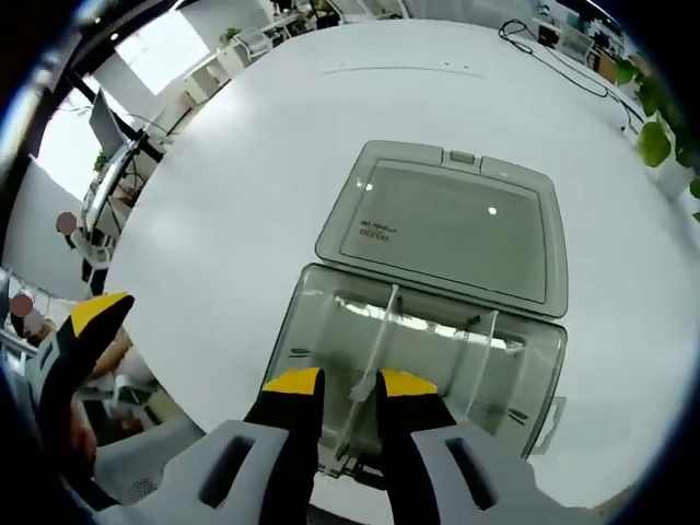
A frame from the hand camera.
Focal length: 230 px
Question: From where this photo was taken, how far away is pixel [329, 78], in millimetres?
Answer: about 310mm

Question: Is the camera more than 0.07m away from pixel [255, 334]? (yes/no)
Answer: yes

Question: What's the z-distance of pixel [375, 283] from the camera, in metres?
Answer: about 0.14m

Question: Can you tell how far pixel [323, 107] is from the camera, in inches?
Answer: about 11in

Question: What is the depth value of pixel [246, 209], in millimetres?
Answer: about 235mm

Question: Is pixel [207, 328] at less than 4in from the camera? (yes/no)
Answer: no

